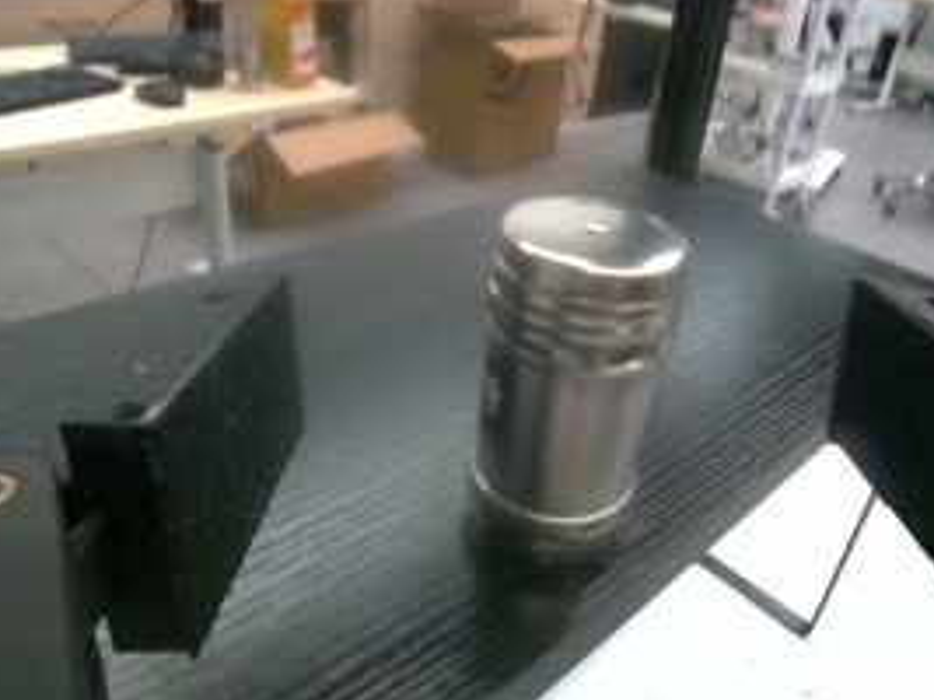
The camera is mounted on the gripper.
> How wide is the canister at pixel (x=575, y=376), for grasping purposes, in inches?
Best guess: 1.5 inches.
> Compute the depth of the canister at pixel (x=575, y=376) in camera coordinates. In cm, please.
Estimated at 15.5 centimeters.
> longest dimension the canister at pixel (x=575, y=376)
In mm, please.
Estimated 84 millimeters.
